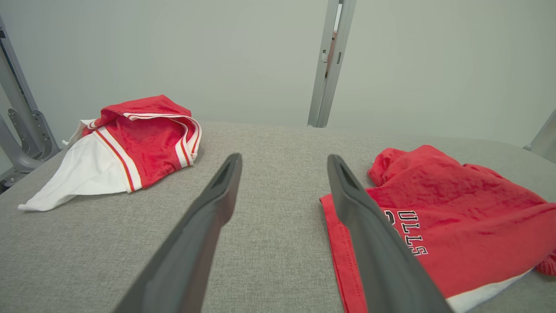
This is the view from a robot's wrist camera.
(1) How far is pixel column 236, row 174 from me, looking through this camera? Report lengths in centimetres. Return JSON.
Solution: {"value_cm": 9.2}
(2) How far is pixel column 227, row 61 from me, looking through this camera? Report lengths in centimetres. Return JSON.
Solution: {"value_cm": 66.2}
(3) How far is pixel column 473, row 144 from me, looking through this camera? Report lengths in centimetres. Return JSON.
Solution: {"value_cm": 48.6}
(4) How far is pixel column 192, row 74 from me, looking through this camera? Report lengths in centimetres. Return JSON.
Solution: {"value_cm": 67.7}
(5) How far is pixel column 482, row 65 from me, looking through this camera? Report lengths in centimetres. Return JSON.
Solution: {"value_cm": 70.6}
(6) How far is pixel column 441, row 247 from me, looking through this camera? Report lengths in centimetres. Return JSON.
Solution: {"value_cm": 20.8}
